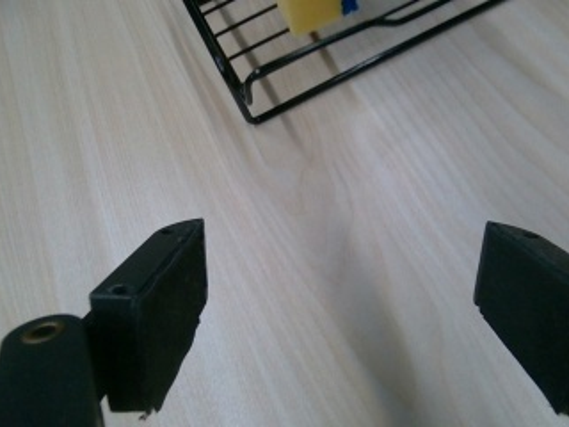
Give an estimate of the distance between the spot at (488, 260) and the spot at (374, 217). Report lengths in inches. Roughly is fine. Tell me briefly.
About 4 in.

What's the spatial distance between the spot at (54, 212) and the spot at (123, 111) (inches)? Roughly is fine. Tell me briefly.
My estimate is 3 in.

Please tell me the depth of the spot at (374, 217) as seen from the camera. Report lengths in inches. Roughly is fine. Tell me briefly.
Roughly 7 in from the viewpoint.

What is the depth value of the spot at (123, 111) (inches)? Roughly is fine. Tell me briefly.
I'd say 9 in.

